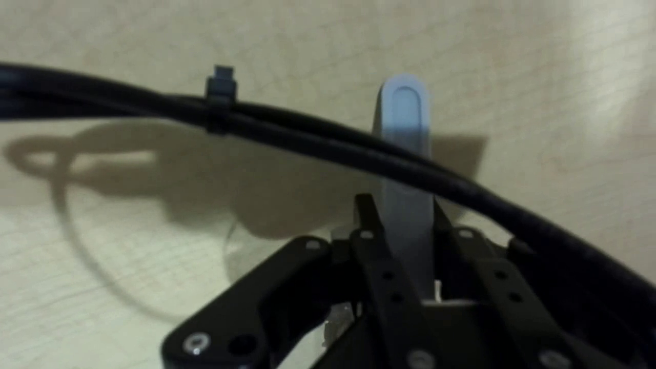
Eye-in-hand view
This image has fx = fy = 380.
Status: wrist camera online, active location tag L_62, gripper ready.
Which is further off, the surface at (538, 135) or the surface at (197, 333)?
The surface at (538, 135)
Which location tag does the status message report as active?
L_62
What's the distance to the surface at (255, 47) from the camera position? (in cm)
13.6 cm
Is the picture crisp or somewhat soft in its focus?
The picture is somewhat soft and blurry.
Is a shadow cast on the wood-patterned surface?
Yes, a shadow falls across the surface.
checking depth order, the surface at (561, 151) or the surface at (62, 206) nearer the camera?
The surface at (62, 206)
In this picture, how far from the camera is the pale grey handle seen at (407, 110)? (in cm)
13.7 cm
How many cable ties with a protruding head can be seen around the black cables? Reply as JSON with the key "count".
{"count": 1}
